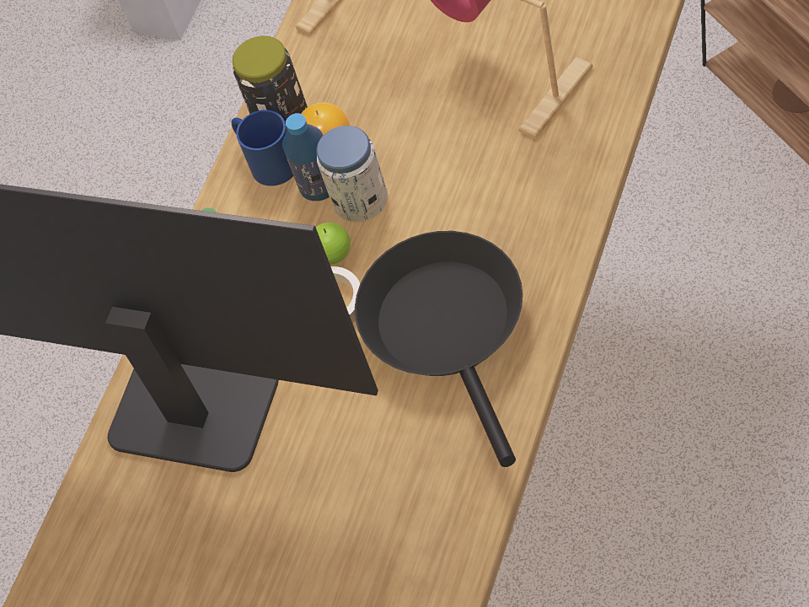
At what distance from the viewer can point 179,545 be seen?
219.3 centimetres

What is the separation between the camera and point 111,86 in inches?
142.79

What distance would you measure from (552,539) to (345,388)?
2.919 feet

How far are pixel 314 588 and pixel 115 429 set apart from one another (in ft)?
1.29

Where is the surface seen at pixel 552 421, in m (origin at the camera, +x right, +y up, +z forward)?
(0.273, -0.219, 2.987)

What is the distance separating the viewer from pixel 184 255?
75.10 inches

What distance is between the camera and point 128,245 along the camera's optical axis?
1.93 meters

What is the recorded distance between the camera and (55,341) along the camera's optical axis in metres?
2.22

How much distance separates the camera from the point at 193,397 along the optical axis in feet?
7.30

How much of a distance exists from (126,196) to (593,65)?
51.08 inches

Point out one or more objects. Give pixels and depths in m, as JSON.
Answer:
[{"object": "jar", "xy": [351, 174], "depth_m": 2.329}, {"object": "monitor", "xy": [179, 314], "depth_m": 2.045}]

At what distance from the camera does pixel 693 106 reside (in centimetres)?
331.6

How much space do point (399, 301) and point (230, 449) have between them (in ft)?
1.07

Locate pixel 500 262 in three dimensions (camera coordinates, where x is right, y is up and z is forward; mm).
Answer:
(138, 58, 2307)

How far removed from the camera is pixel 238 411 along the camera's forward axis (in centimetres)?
227.8

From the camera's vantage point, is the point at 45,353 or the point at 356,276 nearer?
the point at 356,276

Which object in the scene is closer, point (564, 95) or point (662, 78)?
point (564, 95)

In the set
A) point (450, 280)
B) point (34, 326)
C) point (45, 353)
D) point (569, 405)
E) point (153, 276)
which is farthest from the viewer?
point (45, 353)
